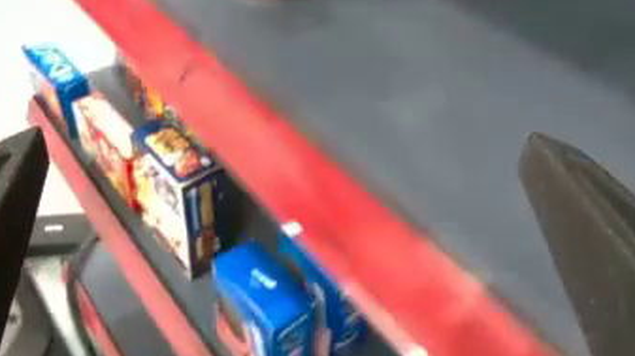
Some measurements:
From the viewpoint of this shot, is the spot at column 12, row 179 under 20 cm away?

Yes

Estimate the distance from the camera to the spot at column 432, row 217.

Around 25.4 cm

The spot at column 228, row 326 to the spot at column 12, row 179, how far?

Around 53.0 cm

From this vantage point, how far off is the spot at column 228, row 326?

Around 60.7 cm

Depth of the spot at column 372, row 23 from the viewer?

Around 35.5 cm

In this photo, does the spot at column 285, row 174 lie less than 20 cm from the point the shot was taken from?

No

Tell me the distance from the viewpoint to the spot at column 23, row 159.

Around 10.4 cm

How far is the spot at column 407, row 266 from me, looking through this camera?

Around 25.1 cm

